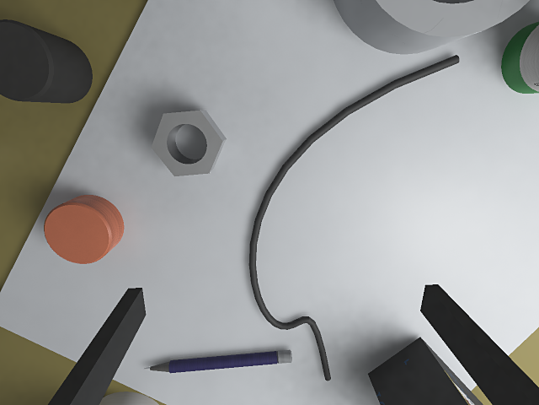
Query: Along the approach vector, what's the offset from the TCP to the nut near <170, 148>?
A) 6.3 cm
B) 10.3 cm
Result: B)
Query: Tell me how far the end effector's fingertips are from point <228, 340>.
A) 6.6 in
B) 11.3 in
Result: A)
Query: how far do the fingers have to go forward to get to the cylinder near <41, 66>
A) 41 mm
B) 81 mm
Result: B)
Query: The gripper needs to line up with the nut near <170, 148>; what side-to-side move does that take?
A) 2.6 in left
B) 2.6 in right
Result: A)
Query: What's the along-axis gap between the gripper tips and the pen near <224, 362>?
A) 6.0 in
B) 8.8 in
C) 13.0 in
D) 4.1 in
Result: D)
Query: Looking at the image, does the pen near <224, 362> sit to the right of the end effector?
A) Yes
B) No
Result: B)
